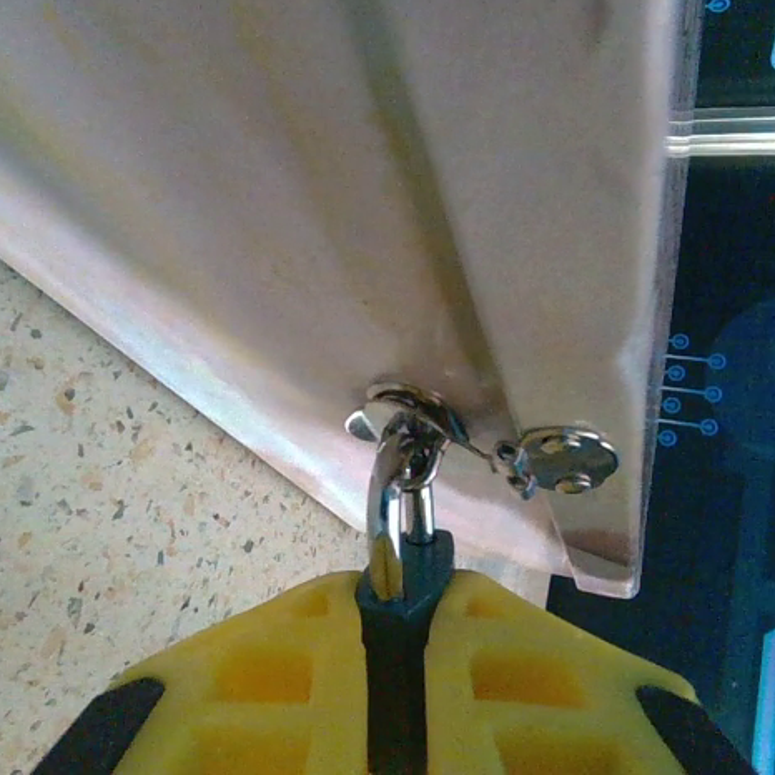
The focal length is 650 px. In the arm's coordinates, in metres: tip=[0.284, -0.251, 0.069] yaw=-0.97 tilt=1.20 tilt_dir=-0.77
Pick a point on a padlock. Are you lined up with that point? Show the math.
Padlock: at (396, 644)
Where the gripper would land if it went straight down: (94, 532)
Error right in the image ≈ -0.015 m, after correcting for the viewing angle (in raw pixels, the point is right of the landing spot)
Error up in the image ≈ 0.008 m, after correcting for the viewing angle (in raw pixels, the point is below the landing spot)
Image right, in the arm's axes = (cos(yaw), sin(yaw)) = (cos(-0.97), sin(-0.97)) = (0.565, -0.825)
Image up, in the arm's axes = (-sin(yaw), cos(yaw)) = (0.825, 0.565)
Move = error right × image right + error up × image up = -0.015 × (0.565, -0.825) + 0.008 × (0.825, 0.565) = (-0.002, 0.017) m
Goal = tip + move = (0.284, -0.251) + (-0.002, 0.017) = (0.282, -0.234) m
Length of the move = √((-0.002)² + 0.017²) = 0.017 m
Lined up (within 0.02 m)? 0.017 < 0.02, so yes
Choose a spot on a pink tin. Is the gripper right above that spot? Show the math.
Pink tin: at (273, 193)
Where the gripper would land if it went straight down: (94, 532)
Error right in the image ≈ -0.021 m, after correcting for the viewing angle (in raw pixels, the point is right of the landing spot)
Error up in the image ≈ 0.058 m
Image right, in the arm's axes = (cos(yaw), sin(yaw)) = (cos(-0.97), sin(-0.97)) = (0.565, -0.825)
Image up, in the arm's axes = (-sin(yaw), cos(yaw)) = (0.825, 0.565)
Move = error right × image right + error up × image up = -0.021 × (0.565, -0.825) + 0.058 × (0.825, 0.565) = (0.036, 0.050) m
Goal = tip + move = (0.284, -0.251) + (0.036, 0.050) = (0.320, -0.201) m
Length of the move = √(0.036² + 0.050²) = 0.062 m
Lined up (within 0.02 m)? 0.062 ≥ 0.02, so no
